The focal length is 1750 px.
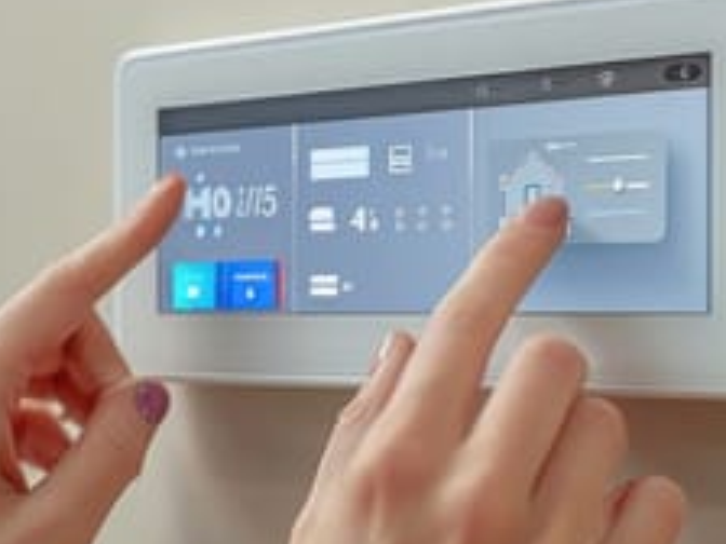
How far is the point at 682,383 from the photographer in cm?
53

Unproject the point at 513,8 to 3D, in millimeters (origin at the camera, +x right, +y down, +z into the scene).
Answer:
(49, -85, 573)

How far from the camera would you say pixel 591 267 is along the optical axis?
55 cm

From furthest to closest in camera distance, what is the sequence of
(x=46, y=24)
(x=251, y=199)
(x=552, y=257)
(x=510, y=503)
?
(x=46, y=24)
(x=251, y=199)
(x=552, y=257)
(x=510, y=503)

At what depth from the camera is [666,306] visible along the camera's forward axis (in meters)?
0.53

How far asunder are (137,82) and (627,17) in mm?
228

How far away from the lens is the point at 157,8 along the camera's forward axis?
0.73 metres

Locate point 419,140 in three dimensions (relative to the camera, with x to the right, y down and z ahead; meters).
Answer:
(0.02, -0.04, 0.60)

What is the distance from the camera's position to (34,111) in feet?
2.57

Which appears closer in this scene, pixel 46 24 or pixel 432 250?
pixel 432 250

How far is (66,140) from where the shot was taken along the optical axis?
769mm

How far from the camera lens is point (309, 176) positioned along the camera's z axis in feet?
2.06

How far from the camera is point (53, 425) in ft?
2.26

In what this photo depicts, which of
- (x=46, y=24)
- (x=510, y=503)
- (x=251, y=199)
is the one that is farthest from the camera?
(x=46, y=24)

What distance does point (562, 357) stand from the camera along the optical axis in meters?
0.48

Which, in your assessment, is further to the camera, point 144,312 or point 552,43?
point 144,312

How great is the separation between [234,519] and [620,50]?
259 mm

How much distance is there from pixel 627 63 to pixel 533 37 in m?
0.04

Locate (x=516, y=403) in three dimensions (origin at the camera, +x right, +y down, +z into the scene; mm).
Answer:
(41, 35, 469)

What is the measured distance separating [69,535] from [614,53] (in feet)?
0.86

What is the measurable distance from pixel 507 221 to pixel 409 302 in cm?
6

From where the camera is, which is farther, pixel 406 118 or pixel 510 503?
pixel 406 118

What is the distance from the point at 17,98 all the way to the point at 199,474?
0.20 meters
